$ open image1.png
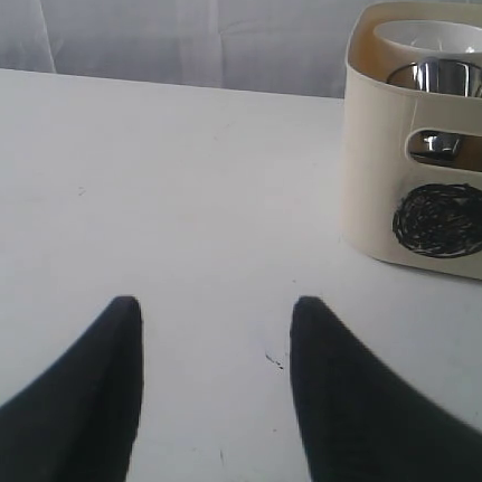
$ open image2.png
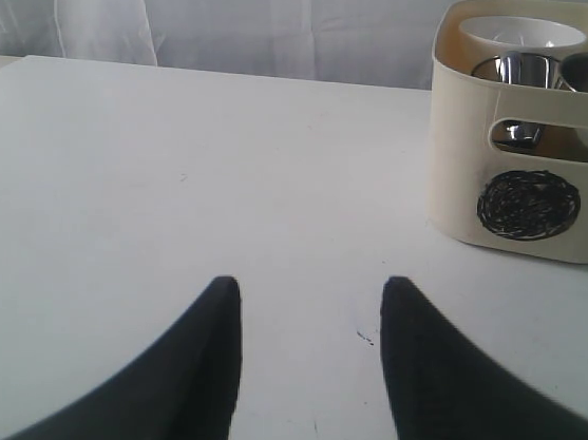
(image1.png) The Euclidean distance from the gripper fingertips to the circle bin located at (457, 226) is 34.3cm.
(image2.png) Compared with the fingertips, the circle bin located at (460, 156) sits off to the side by 12.6cm to the right.
